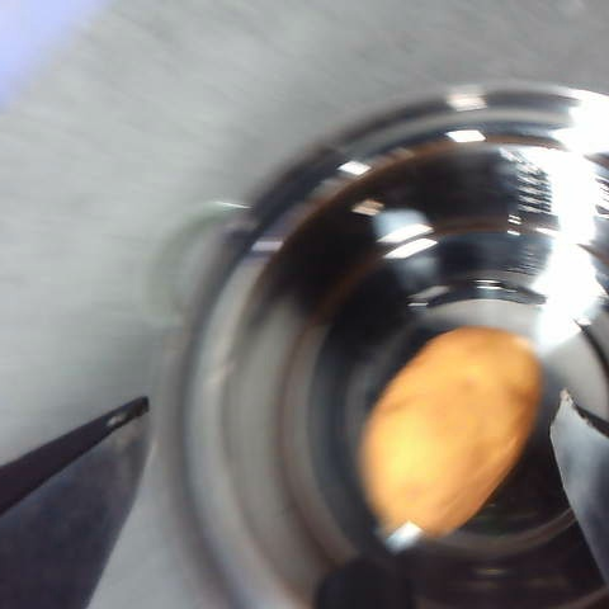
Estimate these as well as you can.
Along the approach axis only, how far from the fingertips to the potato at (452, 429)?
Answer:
7.1 cm more.
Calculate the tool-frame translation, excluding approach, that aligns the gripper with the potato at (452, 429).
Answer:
It's 3.7 cm right and 5.2 cm down.
